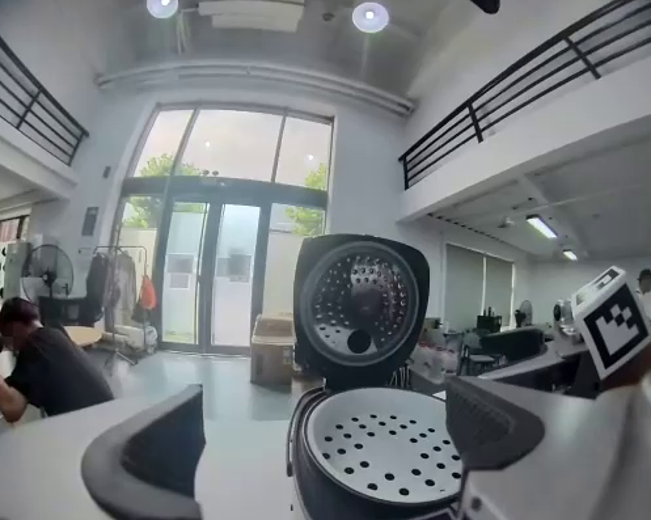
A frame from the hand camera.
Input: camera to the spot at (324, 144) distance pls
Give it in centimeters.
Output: 349.0
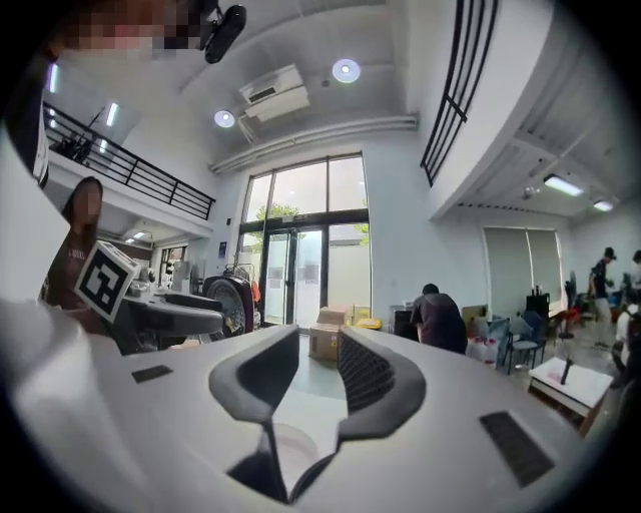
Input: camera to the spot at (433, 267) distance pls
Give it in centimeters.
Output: 235.4
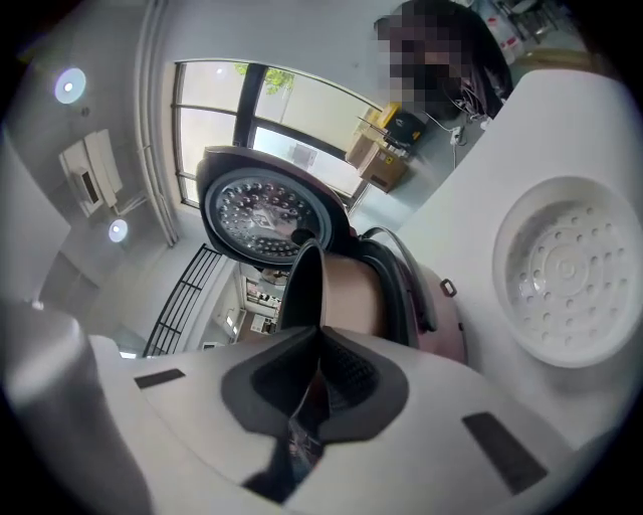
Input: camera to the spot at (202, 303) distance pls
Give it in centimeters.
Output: 309.8
